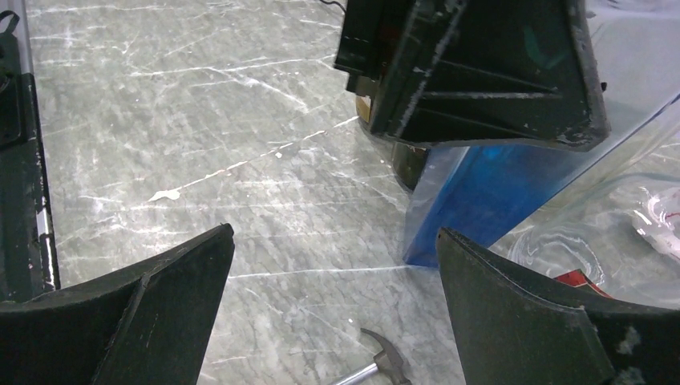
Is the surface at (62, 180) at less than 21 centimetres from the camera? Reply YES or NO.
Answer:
NO.
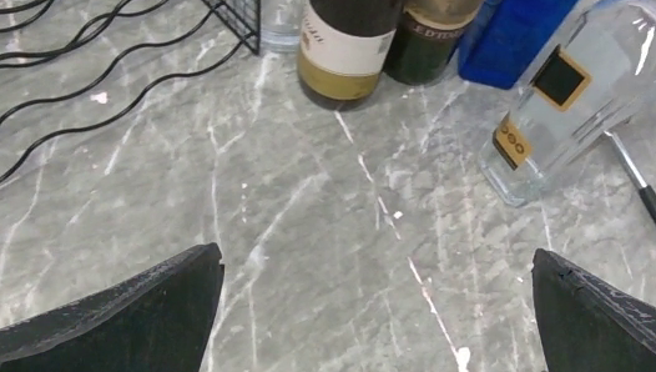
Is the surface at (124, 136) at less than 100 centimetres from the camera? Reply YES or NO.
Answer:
YES.
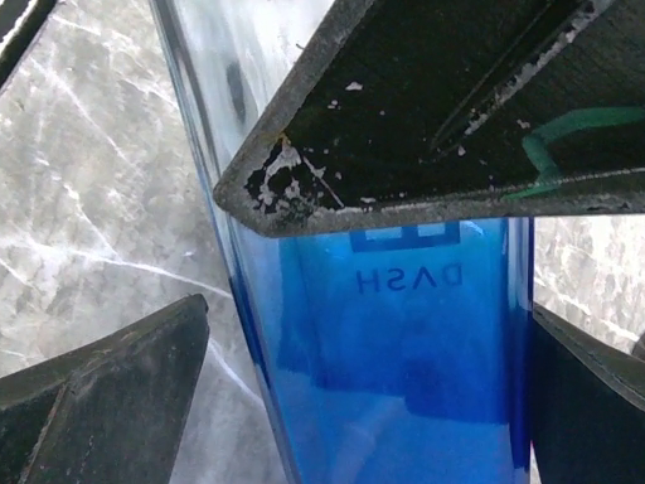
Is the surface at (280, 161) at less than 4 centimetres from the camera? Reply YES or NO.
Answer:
NO.
